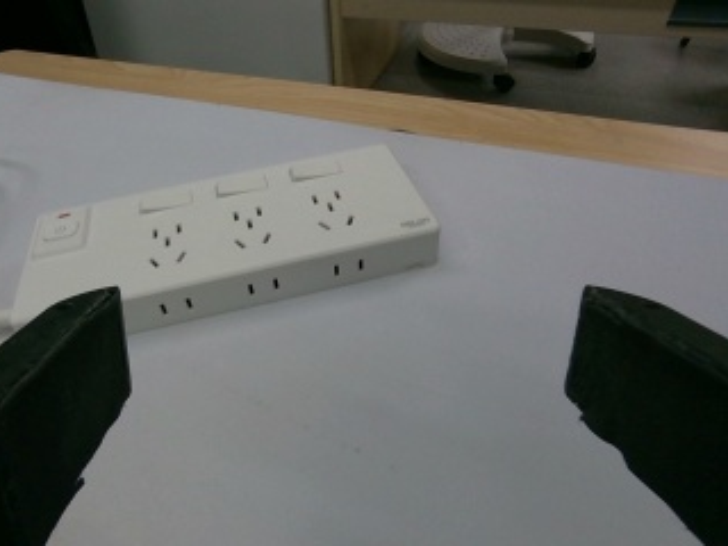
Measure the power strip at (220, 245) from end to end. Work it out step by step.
Physical span ≈ 21.1 cm
Edges: (19, 287), (424, 203)
Span in the image = sqrt((424 - 19)^2 + (287 - 203)^2) = 414 px
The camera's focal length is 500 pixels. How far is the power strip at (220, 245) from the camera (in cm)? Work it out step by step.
Distance from the camera = focal length * physical span / span in the image = 500 * 21.1 / 414 = 25.5 cm
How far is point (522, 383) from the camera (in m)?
0.208
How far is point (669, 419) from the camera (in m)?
0.072
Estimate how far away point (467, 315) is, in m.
0.236
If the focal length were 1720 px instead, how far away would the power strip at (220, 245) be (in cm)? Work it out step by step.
Distance from the camera = focal length * physical span / span in the image = 1720 * 21.1 / 414 = 87.7 cm
